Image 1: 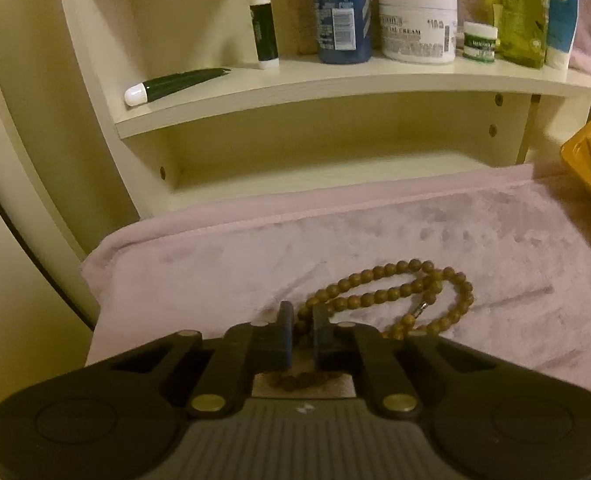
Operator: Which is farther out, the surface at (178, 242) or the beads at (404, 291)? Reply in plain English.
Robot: Of the surface at (178, 242) and the beads at (404, 291), the more remote from the camera is the surface at (178, 242).
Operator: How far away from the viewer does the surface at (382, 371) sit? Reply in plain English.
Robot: The camera's distance to the surface at (382, 371) comes out to 7.3 cm.
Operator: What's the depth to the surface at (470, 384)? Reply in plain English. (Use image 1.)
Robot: The camera's distance to the surface at (470, 384) comes out to 6.0 cm.
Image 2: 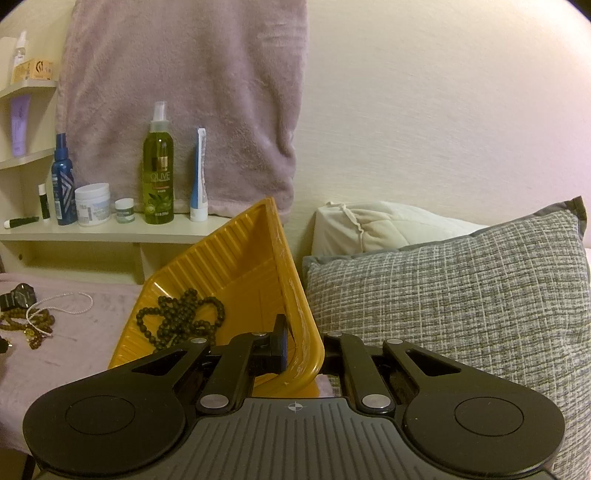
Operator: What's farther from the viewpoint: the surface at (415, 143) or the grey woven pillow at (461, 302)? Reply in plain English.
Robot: Of the two, the surface at (415, 143) and the grey woven pillow at (461, 302), the farther is the surface at (415, 143).
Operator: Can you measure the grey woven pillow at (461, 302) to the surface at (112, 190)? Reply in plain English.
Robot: The grey woven pillow at (461, 302) and the surface at (112, 190) sit about 51.1 cm from each other.
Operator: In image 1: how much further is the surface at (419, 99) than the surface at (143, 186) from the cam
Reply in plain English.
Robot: The front-to-back separation from the surface at (143, 186) back to the surface at (419, 99) is 5.7 cm.
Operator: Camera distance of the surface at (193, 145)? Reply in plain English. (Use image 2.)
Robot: The surface at (193, 145) appears at a camera distance of 36.8 cm.
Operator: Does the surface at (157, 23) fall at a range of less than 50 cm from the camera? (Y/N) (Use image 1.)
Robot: Y.
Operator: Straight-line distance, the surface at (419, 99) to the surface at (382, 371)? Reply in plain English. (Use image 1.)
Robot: Measured in 3D, the distance from the surface at (419, 99) to the surface at (382, 371) is 29.5 cm.
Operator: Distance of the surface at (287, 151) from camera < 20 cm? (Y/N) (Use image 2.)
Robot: N.
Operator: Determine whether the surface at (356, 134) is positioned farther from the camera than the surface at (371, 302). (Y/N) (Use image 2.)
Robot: Y.
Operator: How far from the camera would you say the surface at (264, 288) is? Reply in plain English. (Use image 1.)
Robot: The z-distance from the camera to the surface at (264, 288) is 19.1 cm.
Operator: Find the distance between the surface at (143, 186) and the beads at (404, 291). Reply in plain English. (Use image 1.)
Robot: As the crow flies, the surface at (143, 186) to the beads at (404, 291) is 20.3 cm.
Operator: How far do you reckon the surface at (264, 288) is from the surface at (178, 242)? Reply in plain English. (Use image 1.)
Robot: The segment joining the surface at (264, 288) and the surface at (178, 242) has a length of 8.1 cm.
